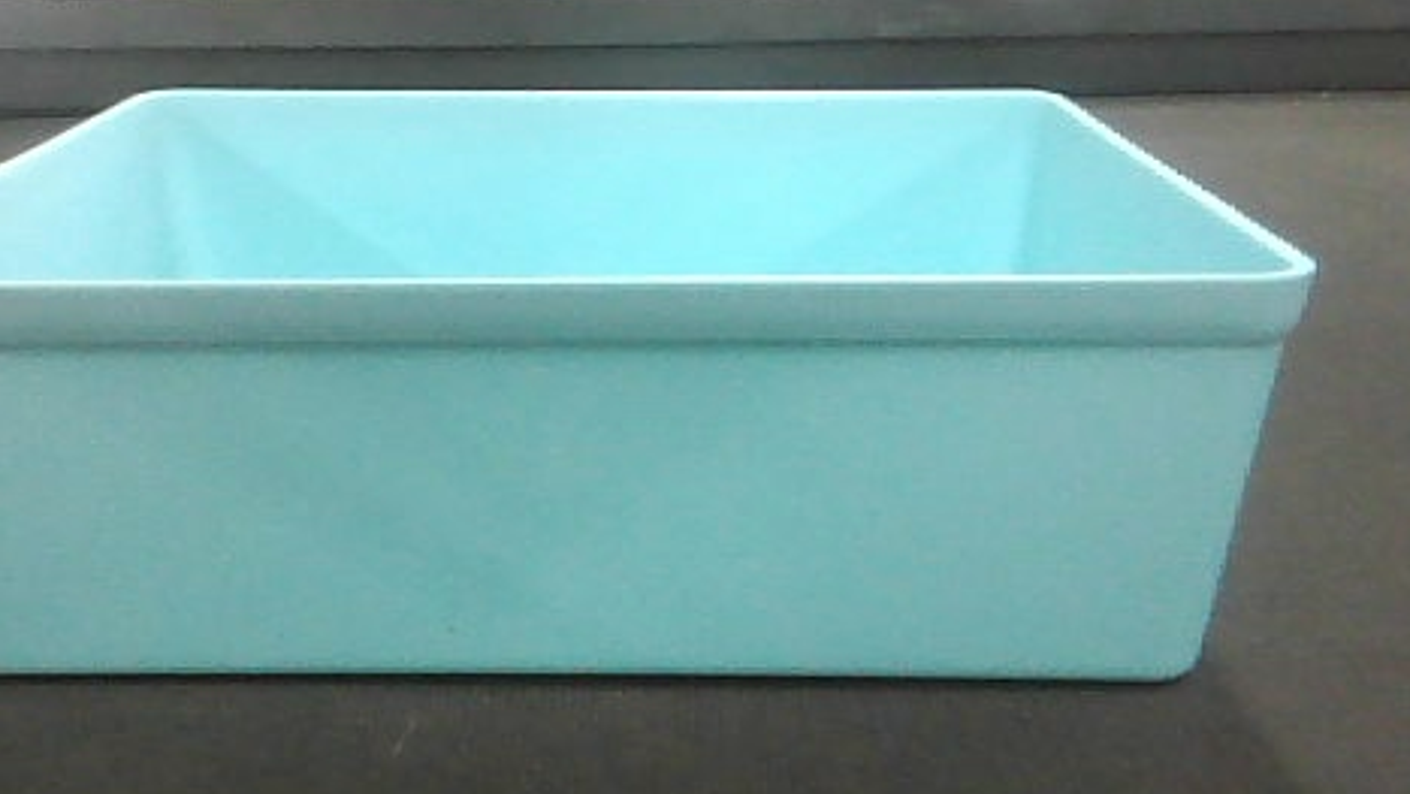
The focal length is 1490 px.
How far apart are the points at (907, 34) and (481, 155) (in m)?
0.603
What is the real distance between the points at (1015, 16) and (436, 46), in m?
0.407
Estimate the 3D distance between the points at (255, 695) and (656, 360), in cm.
12.6
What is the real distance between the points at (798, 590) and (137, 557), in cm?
15.1
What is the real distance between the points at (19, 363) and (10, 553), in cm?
4.8
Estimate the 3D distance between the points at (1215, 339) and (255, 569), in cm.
21.5
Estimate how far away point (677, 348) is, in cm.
31.4
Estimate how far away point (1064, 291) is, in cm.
30.3
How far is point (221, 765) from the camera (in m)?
0.327
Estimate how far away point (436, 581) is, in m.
0.342
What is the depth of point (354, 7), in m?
1.049
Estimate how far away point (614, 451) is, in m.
0.327
